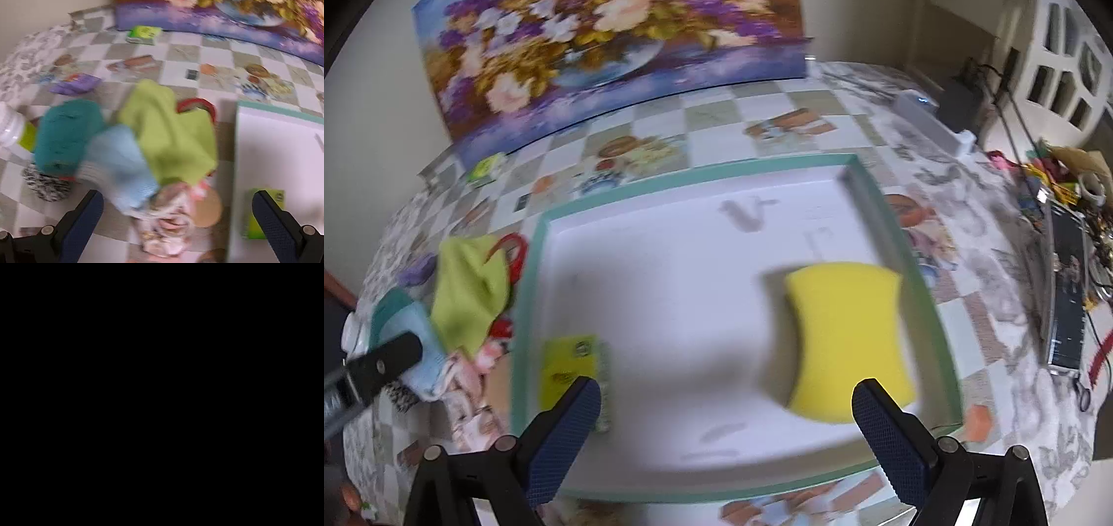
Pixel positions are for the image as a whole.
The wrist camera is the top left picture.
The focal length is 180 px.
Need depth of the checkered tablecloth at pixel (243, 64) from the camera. Around 32.5 cm.
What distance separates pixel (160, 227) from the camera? That's 17.9 cm.
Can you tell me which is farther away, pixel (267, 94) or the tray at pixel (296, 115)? I think pixel (267, 94).
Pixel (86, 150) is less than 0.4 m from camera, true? yep
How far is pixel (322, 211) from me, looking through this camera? Pixel (322, 211) sits about 17.9 cm away.
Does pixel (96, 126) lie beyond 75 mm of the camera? yep
